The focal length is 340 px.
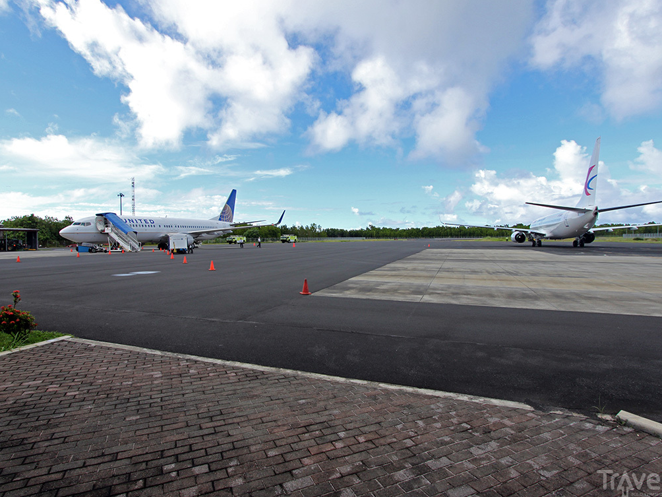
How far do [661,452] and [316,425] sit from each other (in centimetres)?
295

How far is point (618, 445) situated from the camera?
3078 mm

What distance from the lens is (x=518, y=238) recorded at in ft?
147

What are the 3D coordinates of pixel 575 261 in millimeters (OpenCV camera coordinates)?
(15187, 809, 21685)

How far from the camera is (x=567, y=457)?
2889 mm

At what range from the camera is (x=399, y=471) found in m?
2.65

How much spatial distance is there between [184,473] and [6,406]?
2493 millimetres

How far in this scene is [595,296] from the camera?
10.2 meters

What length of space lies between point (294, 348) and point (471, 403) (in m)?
2.80

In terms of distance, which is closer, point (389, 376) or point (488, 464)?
point (488, 464)

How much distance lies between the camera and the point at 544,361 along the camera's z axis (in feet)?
16.9

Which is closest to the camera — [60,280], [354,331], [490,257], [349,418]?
[349,418]

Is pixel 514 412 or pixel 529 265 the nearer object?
pixel 514 412

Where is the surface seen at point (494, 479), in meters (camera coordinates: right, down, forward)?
(1.23, 1.74, 2.60)

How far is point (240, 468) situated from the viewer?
2641mm

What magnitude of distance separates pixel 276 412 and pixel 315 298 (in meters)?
6.36

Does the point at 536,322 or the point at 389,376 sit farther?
the point at 536,322

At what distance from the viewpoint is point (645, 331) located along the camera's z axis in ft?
22.0

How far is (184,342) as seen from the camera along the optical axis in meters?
5.84

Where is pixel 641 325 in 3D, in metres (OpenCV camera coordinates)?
(6.28, 1.57, 7.11)

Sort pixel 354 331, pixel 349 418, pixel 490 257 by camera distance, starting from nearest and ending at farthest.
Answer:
pixel 349 418
pixel 354 331
pixel 490 257

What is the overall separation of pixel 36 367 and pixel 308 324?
174 inches

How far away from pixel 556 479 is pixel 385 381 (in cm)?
202
